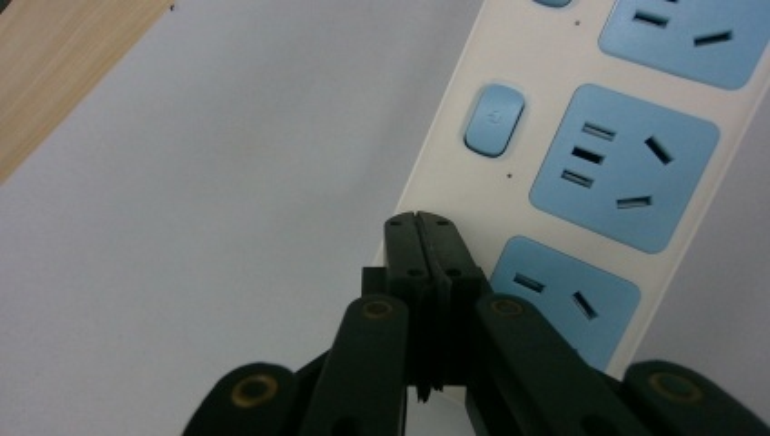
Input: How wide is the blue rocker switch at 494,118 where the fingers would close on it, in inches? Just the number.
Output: 0.4
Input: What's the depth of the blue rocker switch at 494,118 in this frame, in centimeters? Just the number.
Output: 10.2
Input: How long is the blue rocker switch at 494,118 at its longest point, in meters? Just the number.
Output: 0.018
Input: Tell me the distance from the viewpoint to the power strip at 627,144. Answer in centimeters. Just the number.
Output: 9.6
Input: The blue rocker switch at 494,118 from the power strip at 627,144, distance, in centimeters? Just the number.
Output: 3.3
